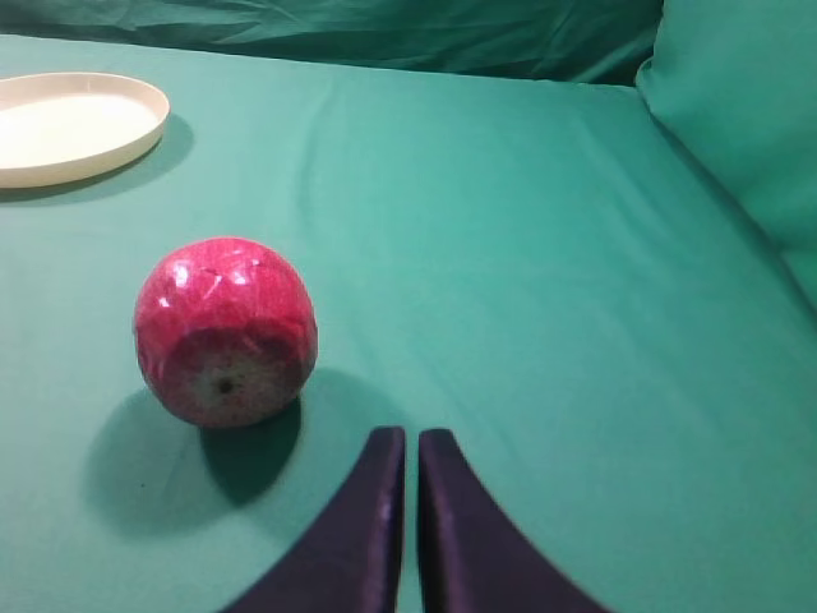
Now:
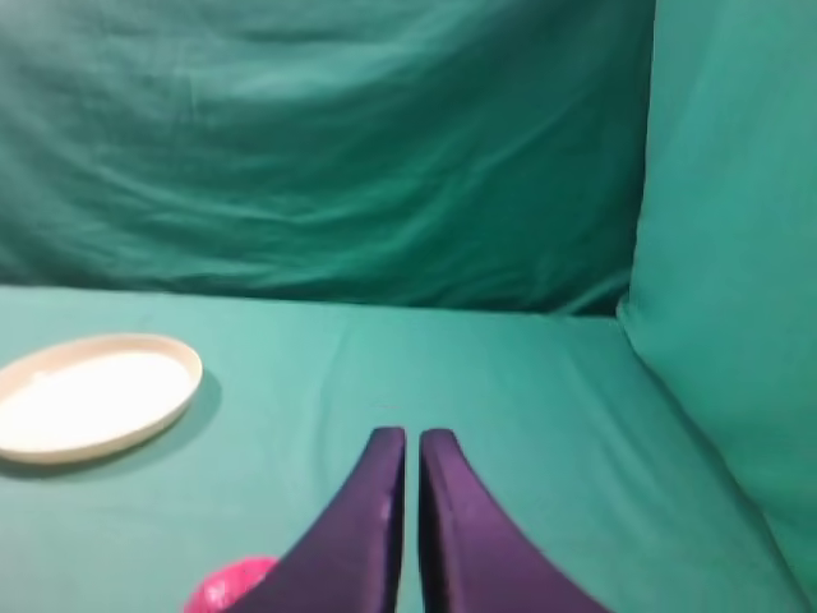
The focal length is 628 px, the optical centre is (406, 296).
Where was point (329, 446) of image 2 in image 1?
[315, 187]
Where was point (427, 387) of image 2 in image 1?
[423, 141]
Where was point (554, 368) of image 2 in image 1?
[564, 129]
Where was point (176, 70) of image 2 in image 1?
out of view
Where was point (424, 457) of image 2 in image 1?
on the gripper
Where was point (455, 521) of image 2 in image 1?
on the gripper
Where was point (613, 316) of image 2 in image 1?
[631, 85]
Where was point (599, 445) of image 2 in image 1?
[608, 196]
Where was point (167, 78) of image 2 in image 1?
out of view
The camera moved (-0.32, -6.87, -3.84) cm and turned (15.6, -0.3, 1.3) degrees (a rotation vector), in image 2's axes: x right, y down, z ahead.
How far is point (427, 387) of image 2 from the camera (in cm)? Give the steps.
In image 1: (423, 141)
Lens distortion: small
Corrected for the turn = (423, 141) rotated by (-15.6, 0.3, -1.3) degrees = (424, 315)
Parallax in y = 315 - 387 = -72 px
Pixels from centre = 315 - 296 = 19 px
Depth = (focal length * move down - pixels from centre * move ahead) / parallax = (628 * (-6.87) - 19 * (-3.84)) / (-72) = (-4314.36 - (-72.96)) / (-72) = -4241.4 / (-72) = 58.9 cm
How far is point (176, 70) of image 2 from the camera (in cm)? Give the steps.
In image 1: out of view, so can't triangulate
Depth by eye: about 70.8 cm
